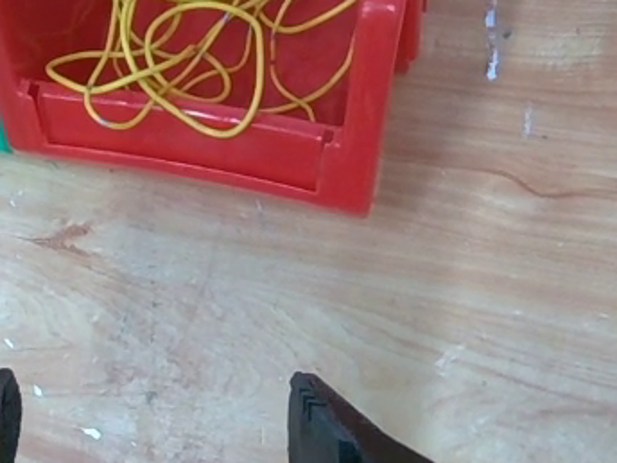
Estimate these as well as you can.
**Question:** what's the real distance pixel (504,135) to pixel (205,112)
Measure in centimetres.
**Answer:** 9.7 centimetres

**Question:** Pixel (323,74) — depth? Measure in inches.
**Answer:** 10.2 inches

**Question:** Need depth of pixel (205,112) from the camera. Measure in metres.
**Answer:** 0.225 metres

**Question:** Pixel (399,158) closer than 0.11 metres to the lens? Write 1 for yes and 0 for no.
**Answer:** 0

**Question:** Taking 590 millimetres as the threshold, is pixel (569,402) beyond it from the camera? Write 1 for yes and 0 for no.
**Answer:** 0

